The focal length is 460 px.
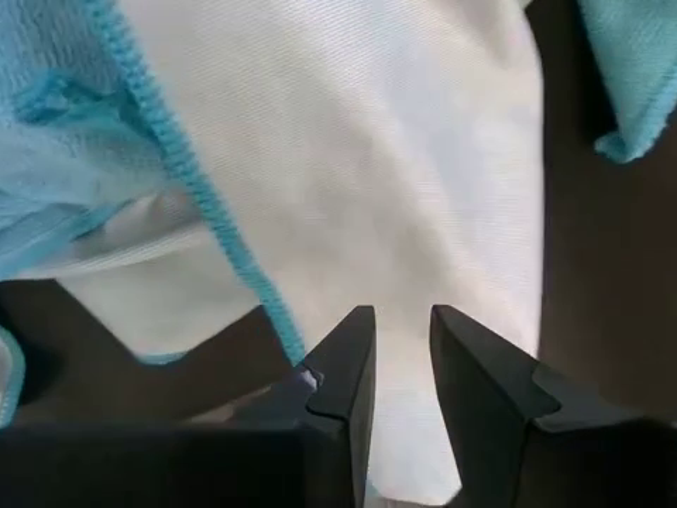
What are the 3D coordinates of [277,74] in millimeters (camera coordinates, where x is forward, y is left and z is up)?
(126, 16, 49)

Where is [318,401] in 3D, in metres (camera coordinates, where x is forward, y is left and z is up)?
(0.063, 0.003, -0.020)

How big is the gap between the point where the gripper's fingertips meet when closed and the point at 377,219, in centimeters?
5.0

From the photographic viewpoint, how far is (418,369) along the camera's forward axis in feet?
0.536

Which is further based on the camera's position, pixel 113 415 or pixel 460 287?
pixel 113 415

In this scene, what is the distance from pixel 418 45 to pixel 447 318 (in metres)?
0.089

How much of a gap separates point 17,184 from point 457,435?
14.3 cm

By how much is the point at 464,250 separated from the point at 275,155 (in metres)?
0.070

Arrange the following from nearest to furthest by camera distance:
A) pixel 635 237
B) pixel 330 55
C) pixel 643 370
pixel 330 55
pixel 635 237
pixel 643 370

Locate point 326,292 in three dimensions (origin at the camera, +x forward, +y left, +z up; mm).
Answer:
(152, 4, -13)

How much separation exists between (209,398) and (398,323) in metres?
0.113

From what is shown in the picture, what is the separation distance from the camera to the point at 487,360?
7.4 centimetres

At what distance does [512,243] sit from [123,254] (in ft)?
0.472

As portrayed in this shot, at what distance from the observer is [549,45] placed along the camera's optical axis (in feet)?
0.527

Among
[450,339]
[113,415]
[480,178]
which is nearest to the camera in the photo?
[450,339]

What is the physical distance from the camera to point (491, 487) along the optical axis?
0.229 ft

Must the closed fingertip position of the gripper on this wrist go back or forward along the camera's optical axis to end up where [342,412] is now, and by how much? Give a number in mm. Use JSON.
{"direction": "back", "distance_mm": 48}

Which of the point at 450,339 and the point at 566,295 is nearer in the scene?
the point at 450,339

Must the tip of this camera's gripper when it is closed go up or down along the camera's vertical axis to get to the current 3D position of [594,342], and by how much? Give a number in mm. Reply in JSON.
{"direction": "down", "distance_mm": 22}

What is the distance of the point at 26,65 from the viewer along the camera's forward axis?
120 millimetres

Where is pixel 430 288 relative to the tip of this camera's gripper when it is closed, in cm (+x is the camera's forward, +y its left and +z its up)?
(4.8, -1.4, 0.6)

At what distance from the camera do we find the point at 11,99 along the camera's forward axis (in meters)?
0.121

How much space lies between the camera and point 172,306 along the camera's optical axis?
0.640 feet

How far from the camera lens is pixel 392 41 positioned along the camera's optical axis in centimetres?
13.5

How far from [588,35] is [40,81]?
0.551 feet

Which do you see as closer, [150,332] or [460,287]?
[460,287]

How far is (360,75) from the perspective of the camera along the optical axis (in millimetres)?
132
